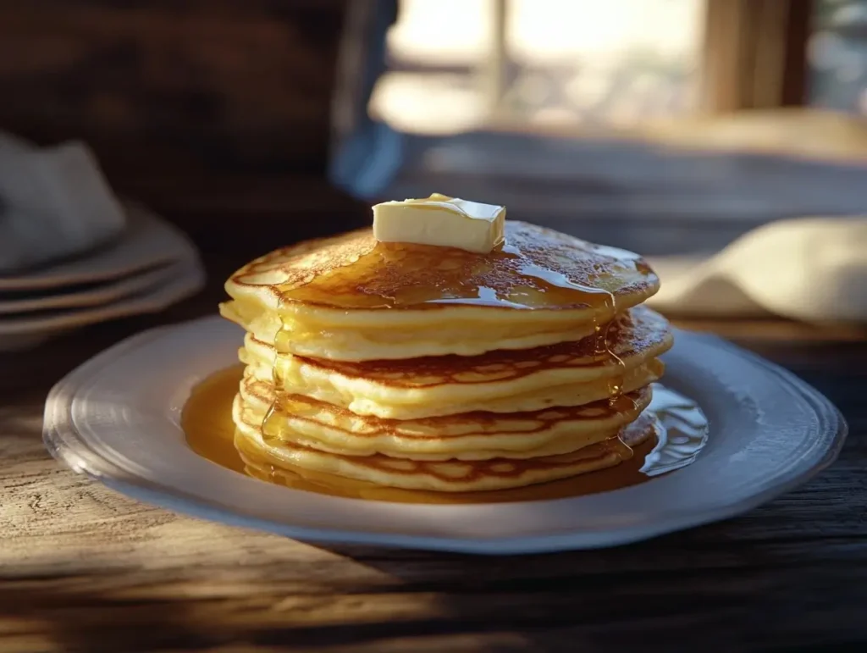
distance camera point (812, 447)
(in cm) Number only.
49.0
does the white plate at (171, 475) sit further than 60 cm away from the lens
No
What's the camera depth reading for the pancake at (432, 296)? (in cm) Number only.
49.9
